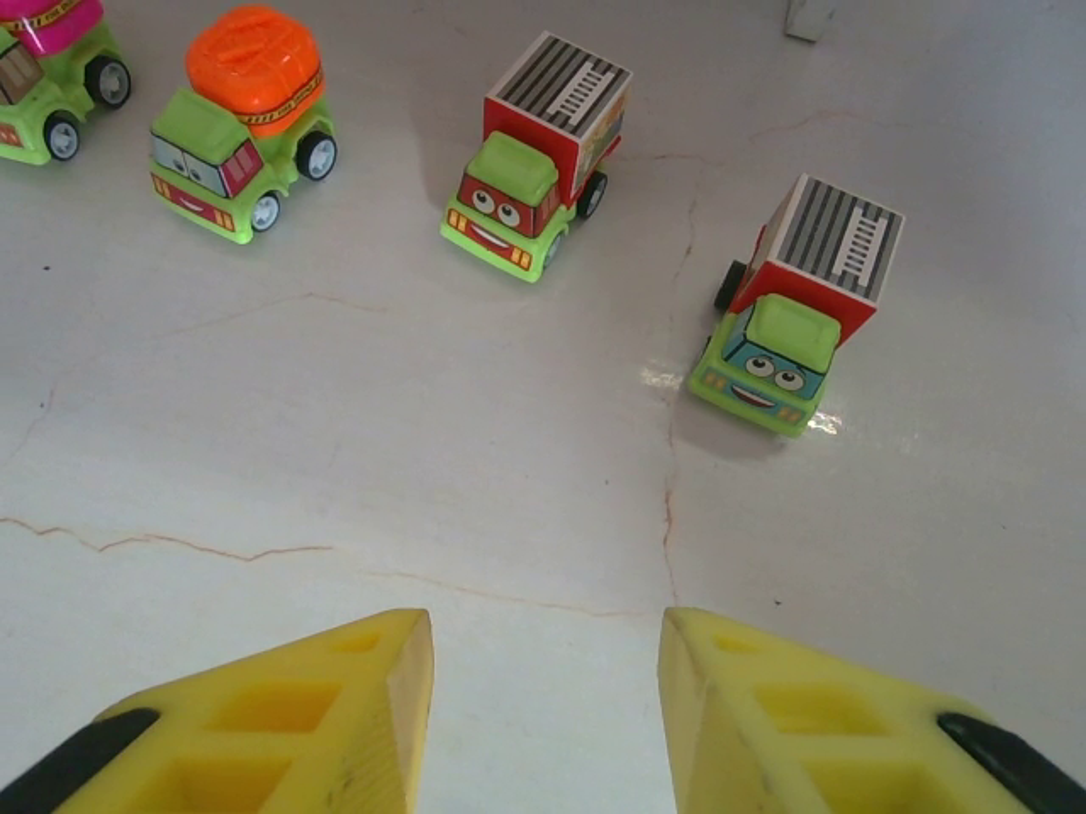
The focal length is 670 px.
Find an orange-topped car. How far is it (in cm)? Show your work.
Position in the image: (235, 139)
Edge pixels: (181, 90), (334, 163)
Size in the image = √((334 - 181)² + (163 - 90)²) = 170 px
True size ≈ 4.1 cm
Distance from the camera = focal length · true size / size in the image = 670 · 4.1 / 170 = 16.2 cm
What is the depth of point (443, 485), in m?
0.15
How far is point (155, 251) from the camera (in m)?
0.17
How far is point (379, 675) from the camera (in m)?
0.07
